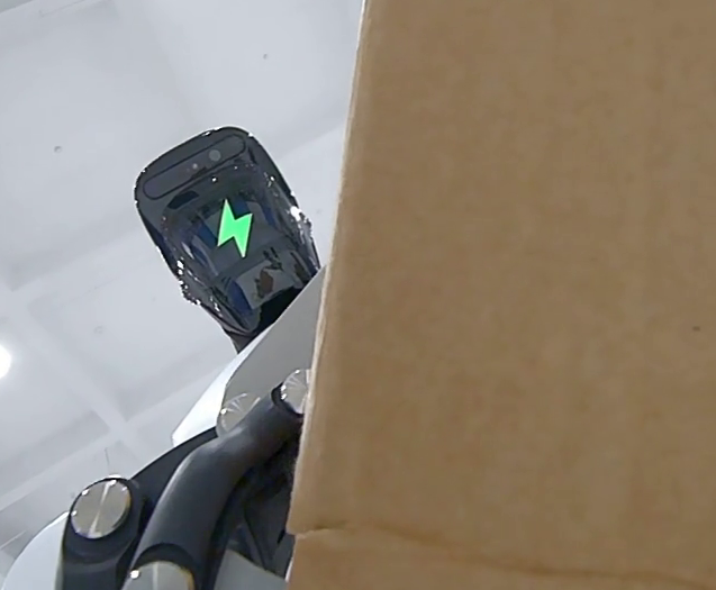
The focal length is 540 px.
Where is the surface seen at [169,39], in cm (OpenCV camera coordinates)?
(-102.7, -134.9, 277.7)

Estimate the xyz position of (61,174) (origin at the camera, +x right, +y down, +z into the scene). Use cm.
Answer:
(-165.2, -66.0, 298.4)

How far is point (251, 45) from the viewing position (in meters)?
2.913

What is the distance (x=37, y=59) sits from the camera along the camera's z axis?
8.703ft

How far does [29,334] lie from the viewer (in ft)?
11.205

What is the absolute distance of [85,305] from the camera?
3.419m

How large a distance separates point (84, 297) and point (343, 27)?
224.6 cm

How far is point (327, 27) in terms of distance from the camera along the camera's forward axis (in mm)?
2979

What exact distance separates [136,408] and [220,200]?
148.50 inches

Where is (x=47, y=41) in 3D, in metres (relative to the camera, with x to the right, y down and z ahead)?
(-1.575, -1.267, 2.624)

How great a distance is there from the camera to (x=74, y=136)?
9.507 feet

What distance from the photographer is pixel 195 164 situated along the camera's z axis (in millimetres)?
522

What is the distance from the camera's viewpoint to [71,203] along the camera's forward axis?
3.082 meters

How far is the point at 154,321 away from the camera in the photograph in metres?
3.606
